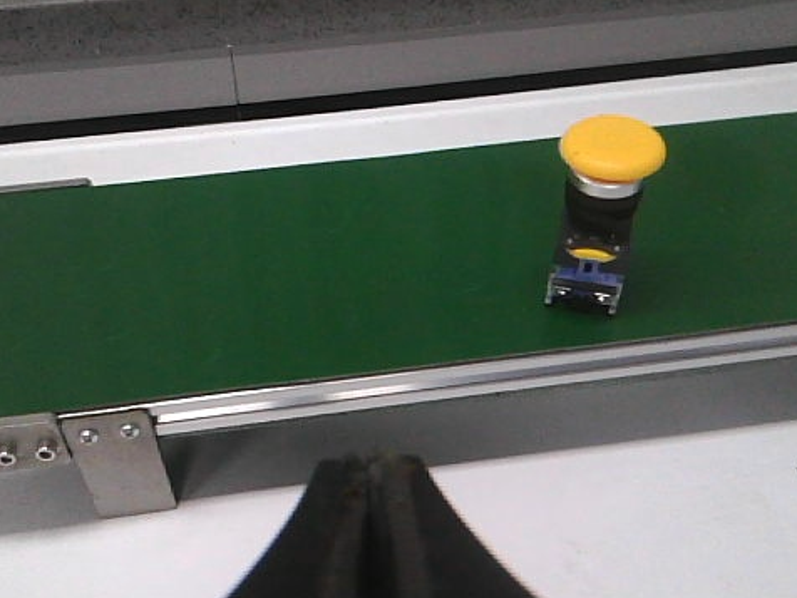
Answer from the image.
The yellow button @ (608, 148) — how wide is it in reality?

I'd put it at 3.9 cm.

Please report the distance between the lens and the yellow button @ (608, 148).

31.2 cm, roughly.

